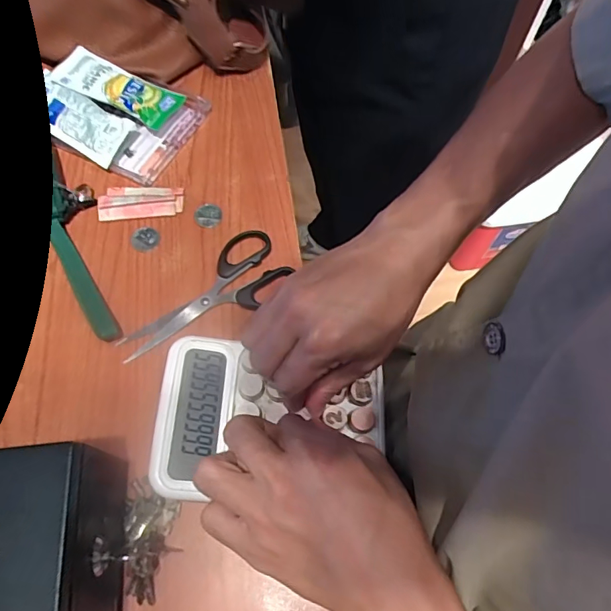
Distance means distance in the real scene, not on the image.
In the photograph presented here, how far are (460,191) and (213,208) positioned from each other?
8.54 inches

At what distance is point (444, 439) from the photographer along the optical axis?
27.3cm

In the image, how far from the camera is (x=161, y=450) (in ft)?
1.016

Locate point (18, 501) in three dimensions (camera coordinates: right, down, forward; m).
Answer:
(-0.144, 0.098, 0.238)

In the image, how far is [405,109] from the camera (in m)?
0.609

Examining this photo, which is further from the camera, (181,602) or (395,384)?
(395,384)

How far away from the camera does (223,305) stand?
1.244ft

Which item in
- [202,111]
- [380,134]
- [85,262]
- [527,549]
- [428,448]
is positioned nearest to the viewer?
[527,549]

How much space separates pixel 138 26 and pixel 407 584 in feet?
1.665

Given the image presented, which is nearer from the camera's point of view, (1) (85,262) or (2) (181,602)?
(2) (181,602)

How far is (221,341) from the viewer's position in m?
0.347

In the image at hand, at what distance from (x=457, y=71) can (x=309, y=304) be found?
0.477m

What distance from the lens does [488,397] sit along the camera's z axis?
10.32 inches

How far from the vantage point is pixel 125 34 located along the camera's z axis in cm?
45.8

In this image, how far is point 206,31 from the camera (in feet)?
1.484

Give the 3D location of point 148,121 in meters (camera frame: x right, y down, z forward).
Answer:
(-0.146, -0.171, 0.440)

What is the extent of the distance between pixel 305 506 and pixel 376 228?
0.168 m

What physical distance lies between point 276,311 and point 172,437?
114 mm

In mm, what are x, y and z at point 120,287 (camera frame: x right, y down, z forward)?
(-150, -14, 386)

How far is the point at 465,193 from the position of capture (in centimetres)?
29.3

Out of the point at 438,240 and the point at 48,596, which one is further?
the point at 438,240

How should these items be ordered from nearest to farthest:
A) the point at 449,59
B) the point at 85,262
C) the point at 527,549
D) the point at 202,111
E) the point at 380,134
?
1. the point at 527,549
2. the point at 85,262
3. the point at 202,111
4. the point at 449,59
5. the point at 380,134

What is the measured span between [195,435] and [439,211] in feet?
0.705
